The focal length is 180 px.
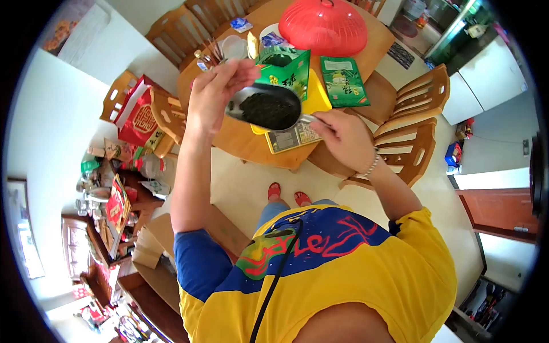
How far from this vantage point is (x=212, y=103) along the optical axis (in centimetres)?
20.4

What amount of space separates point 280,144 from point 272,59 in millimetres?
331

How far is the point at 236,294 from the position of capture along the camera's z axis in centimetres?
18.6

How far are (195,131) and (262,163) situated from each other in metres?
0.483

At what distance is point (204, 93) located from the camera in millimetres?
200

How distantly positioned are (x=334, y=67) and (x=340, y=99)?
181 mm

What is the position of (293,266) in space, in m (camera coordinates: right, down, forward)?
(0.026, 0.137, 0.233)

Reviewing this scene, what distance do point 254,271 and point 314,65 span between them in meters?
0.828

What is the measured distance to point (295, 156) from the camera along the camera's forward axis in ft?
2.222

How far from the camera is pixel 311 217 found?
1.297 ft

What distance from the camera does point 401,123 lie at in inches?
29.62

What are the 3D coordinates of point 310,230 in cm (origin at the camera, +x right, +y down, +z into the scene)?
(7.2, 11.6, 34.3)

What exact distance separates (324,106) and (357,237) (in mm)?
477

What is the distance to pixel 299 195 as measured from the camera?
1.370m

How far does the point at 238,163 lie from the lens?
4.945 ft

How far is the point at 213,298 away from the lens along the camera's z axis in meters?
0.174

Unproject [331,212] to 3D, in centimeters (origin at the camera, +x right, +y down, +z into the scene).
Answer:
(13.1, 9.0, 39.2)
